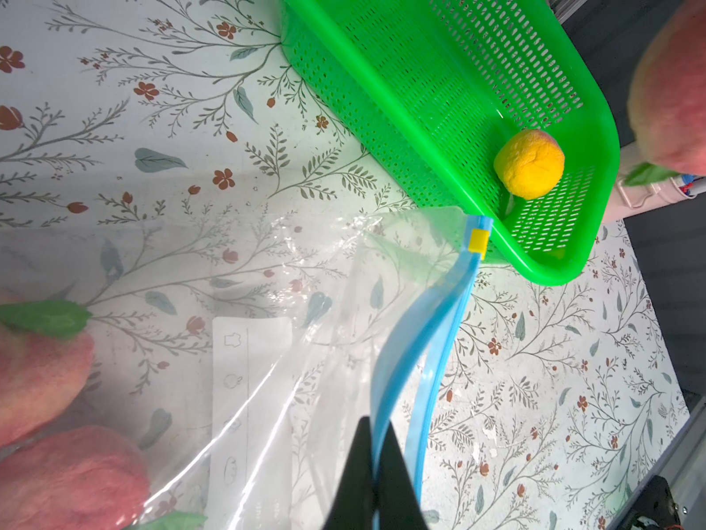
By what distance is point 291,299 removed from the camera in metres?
0.250

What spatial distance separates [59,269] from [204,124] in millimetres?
137

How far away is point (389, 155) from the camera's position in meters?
0.273

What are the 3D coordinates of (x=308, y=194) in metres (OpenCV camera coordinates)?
(-0.039, -0.060, 0.275)

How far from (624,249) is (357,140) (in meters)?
0.486

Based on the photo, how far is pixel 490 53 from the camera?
34.9cm

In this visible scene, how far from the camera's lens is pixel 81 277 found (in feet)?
0.685

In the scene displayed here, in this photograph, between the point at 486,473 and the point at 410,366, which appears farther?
the point at 486,473

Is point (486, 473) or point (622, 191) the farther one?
point (622, 191)

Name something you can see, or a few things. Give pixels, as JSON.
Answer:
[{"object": "clear zip-top bag", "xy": [274, 366]}]

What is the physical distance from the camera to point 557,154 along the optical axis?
0.298 meters

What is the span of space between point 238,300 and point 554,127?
0.412 m

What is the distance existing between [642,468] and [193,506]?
555 mm

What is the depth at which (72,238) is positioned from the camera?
21.1 centimetres

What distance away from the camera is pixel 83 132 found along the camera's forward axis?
0.733 feet

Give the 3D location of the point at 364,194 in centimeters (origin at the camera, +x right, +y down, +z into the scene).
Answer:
(1.3, -6.6, 29.6)

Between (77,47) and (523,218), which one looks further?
(523,218)

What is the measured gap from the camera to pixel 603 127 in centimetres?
32.2
